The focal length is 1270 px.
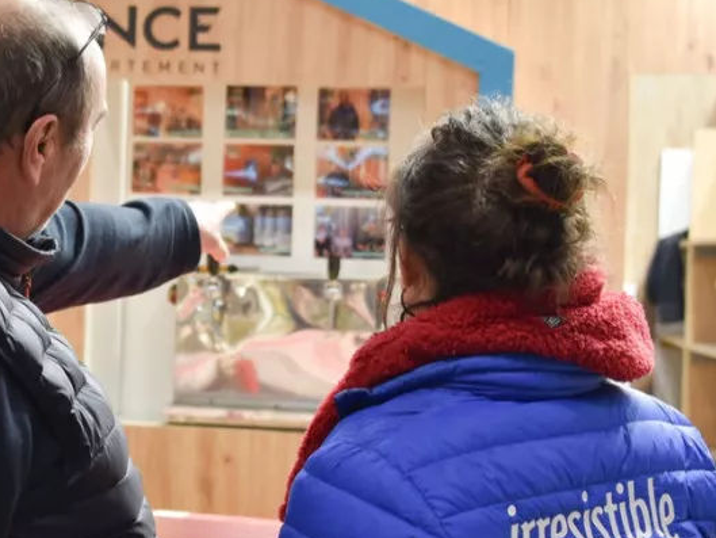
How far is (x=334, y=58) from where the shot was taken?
3.82 metres

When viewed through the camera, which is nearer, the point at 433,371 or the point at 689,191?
the point at 433,371

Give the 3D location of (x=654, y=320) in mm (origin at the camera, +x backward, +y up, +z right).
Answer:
(-5770, -225, 1292)

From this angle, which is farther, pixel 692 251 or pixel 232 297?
pixel 692 251

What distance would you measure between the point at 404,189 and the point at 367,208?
10.4 feet

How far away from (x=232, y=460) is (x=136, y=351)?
0.59 metres

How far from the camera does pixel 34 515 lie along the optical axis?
1179 millimetres

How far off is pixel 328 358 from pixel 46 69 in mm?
3325

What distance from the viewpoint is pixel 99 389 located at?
4.04 feet

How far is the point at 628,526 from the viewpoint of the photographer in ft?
4.26

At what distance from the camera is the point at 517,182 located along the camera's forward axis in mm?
1293

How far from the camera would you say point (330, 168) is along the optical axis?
14.7ft

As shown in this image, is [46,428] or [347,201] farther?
[347,201]

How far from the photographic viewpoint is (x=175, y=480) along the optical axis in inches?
169

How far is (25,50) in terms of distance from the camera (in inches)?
45.7

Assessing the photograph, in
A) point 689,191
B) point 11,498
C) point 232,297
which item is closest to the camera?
point 11,498

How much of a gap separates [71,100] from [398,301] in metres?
0.49

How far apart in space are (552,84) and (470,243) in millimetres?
3971

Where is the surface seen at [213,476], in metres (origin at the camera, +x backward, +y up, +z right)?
(-4.27, -0.70, -0.49)

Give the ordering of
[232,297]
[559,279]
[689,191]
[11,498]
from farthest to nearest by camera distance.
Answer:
[689,191] > [232,297] > [559,279] > [11,498]

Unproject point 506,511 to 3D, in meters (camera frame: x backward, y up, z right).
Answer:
(-1.20, -0.22, 0.14)

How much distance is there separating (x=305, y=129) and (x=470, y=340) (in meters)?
3.23

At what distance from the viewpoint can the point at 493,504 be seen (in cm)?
119
